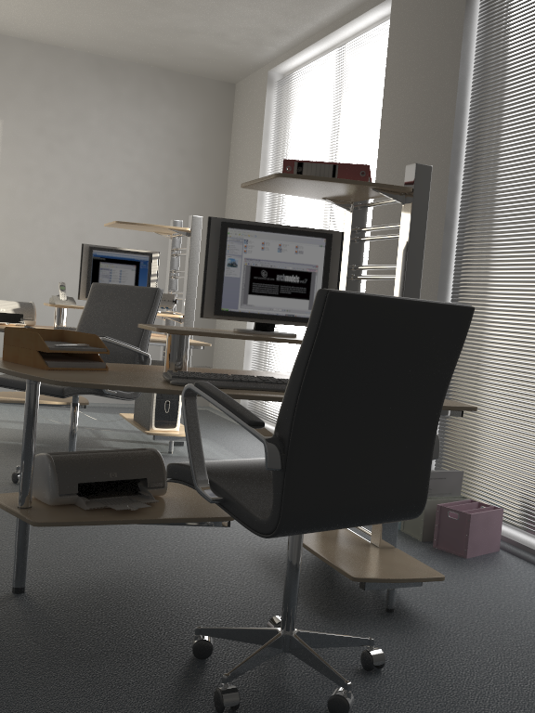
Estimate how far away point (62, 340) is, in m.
2.78
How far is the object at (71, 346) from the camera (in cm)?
273.7
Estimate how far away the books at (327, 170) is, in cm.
315.7
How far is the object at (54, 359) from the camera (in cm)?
281.1
